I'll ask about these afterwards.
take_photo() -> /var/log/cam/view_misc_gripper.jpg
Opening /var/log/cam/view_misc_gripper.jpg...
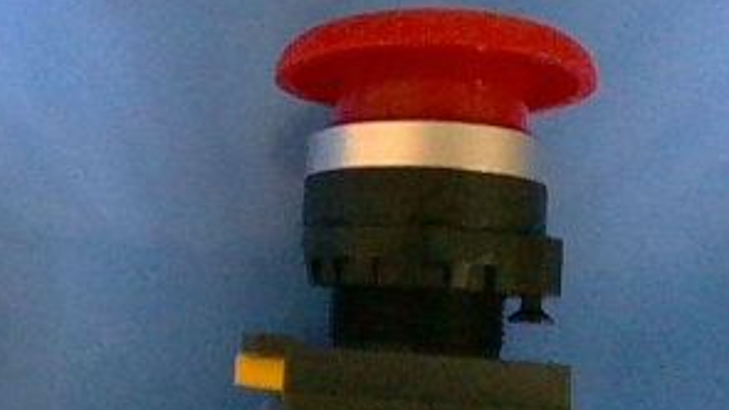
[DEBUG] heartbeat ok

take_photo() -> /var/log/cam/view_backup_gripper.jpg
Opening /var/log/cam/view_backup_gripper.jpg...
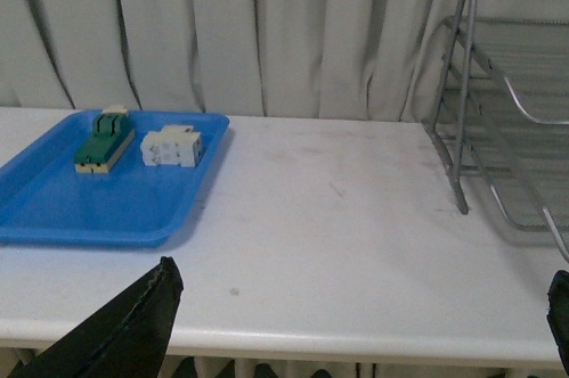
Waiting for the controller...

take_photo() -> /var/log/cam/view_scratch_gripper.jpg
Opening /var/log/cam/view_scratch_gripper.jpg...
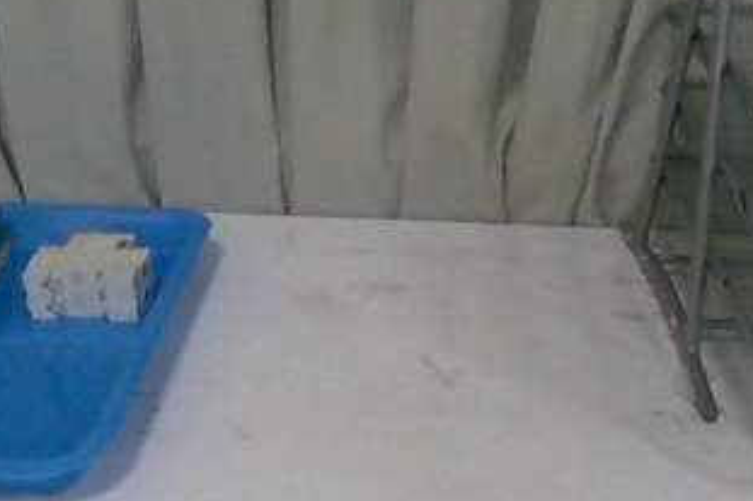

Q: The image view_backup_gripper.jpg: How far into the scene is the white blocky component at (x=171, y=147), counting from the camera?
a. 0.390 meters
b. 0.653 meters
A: b
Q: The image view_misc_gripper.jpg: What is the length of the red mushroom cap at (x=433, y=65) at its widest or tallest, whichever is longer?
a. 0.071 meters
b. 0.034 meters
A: b
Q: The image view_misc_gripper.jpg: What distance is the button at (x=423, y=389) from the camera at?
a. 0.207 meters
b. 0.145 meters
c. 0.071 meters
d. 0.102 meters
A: d
